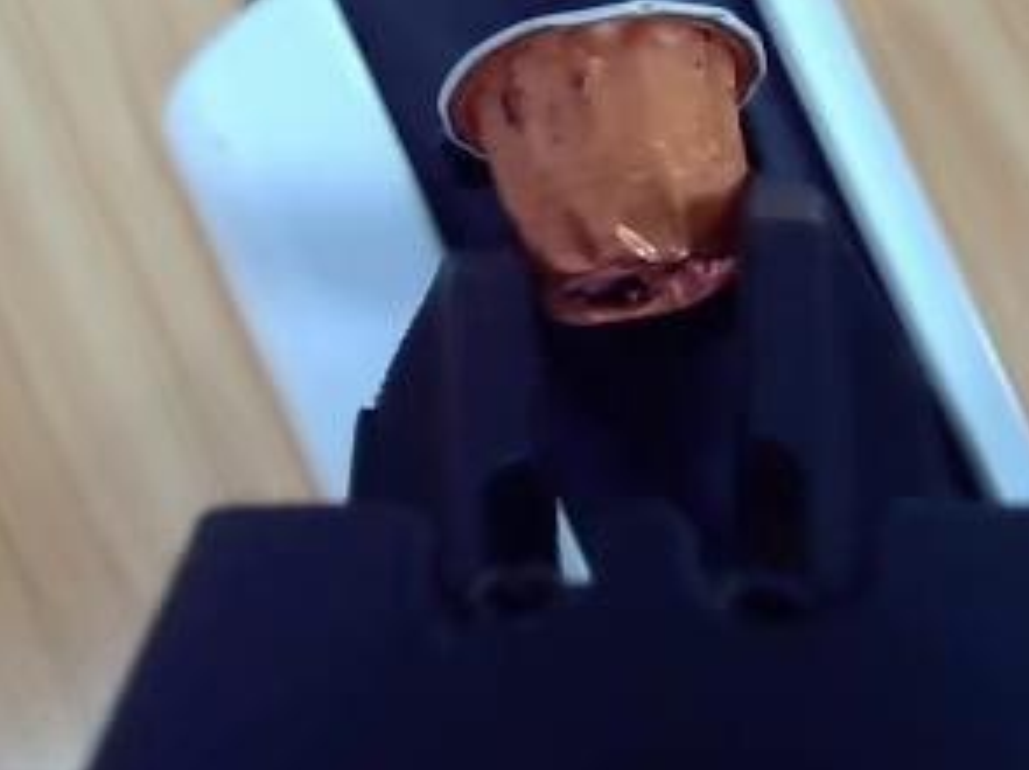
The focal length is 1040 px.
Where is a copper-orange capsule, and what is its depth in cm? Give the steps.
Location: (603, 159)
Opposite edges: (595, 24), (633, 315)
Apparent size = sqrt((633 - 595)^2 + (315 - 24)^2) = 293 px
True size ≈ 3.3 cm
Depth = focal length * true size / apparent size = 1040 * 3.3 / 293 = 11.7 cm
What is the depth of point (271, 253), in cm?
12.9
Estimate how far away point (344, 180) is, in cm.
12.2
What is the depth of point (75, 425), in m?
0.303
